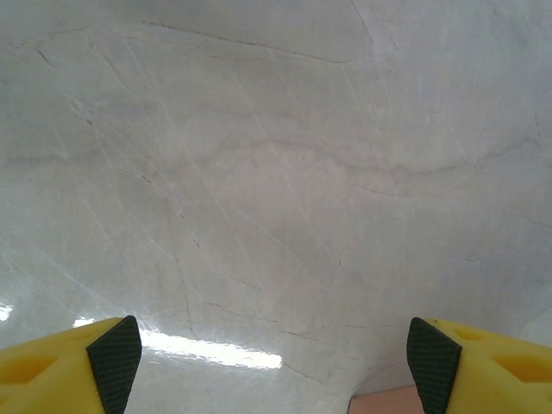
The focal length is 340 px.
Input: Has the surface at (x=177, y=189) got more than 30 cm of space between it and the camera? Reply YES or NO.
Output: NO
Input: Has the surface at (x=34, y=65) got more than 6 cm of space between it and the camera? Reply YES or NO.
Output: YES
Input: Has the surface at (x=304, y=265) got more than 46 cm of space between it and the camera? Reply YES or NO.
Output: NO
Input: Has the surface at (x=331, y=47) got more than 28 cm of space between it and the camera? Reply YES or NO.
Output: NO
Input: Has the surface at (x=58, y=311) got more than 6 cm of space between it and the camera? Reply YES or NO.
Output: YES
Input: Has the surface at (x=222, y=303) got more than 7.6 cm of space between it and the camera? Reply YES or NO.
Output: YES
